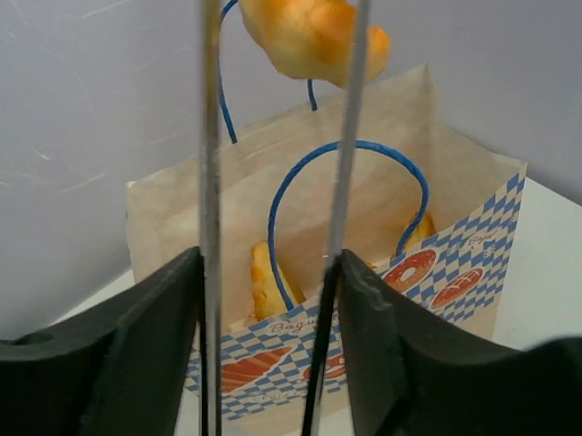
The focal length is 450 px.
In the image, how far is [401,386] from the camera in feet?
0.229

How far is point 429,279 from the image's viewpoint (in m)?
0.319

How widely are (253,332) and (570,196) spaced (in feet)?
1.693

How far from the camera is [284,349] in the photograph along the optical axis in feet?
1.028

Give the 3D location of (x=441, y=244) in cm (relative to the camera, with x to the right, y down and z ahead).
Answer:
(9.9, 1.8, 29.5)

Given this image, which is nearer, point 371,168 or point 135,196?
point 135,196

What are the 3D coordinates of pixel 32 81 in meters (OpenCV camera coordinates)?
(-0.297, -0.157, 0.504)

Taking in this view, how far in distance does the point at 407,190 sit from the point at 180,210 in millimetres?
242

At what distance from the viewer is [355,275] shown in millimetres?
119

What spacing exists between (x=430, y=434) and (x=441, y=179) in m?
0.392

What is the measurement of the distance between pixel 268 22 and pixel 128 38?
16.97 inches

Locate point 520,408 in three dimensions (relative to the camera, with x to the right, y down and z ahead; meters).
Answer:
(0.021, 0.018, 0.042)

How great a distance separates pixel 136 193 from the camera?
0.365m

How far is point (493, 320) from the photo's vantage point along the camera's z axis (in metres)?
0.450

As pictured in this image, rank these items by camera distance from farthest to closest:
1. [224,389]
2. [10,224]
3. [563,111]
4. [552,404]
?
[10,224]
[563,111]
[224,389]
[552,404]

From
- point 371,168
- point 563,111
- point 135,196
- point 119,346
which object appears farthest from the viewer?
point 563,111

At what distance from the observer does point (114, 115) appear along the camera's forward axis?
1.914ft

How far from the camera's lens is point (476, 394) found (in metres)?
0.048

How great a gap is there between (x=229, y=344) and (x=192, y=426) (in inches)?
11.27

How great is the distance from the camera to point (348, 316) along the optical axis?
0.126 meters

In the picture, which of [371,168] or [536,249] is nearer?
[371,168]

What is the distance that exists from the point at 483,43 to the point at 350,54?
47.0 cm
